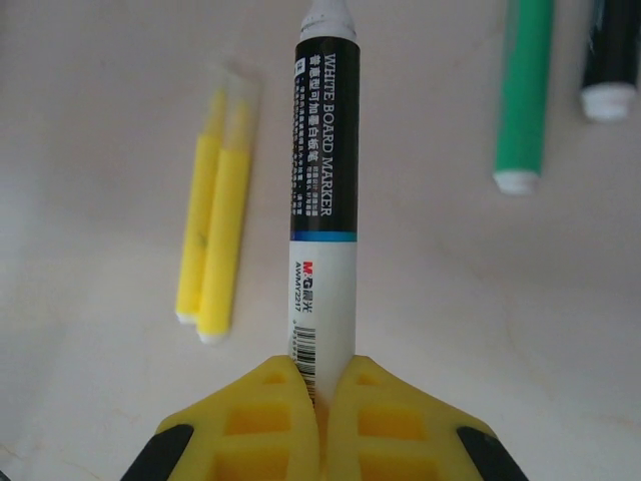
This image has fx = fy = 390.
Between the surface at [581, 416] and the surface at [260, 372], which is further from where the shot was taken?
Measured from the camera, the farther of the surface at [260, 372] and the surface at [581, 416] is the surface at [581, 416].
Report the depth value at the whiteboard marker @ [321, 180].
The whiteboard marker @ [321, 180] lies at roughly 8.3 centimetres from the camera.
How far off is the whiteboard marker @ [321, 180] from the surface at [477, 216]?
The vector from the surface at [477, 216] to the whiteboard marker @ [321, 180] has a length of 9.5 centimetres.
